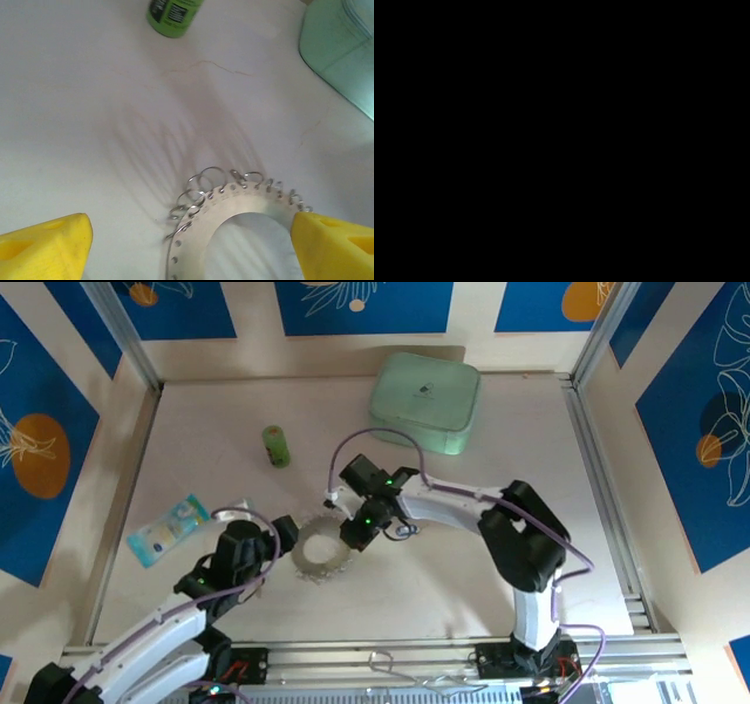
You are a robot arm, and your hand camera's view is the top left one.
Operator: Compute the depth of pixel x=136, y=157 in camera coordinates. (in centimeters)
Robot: 18.6
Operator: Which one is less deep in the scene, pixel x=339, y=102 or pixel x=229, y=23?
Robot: pixel x=229, y=23
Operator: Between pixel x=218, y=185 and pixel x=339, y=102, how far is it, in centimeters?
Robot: 29.3
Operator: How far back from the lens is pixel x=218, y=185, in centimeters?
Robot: 20.9
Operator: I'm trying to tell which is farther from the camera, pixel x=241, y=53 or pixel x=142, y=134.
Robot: pixel x=241, y=53
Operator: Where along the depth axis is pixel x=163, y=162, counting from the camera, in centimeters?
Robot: 19.5
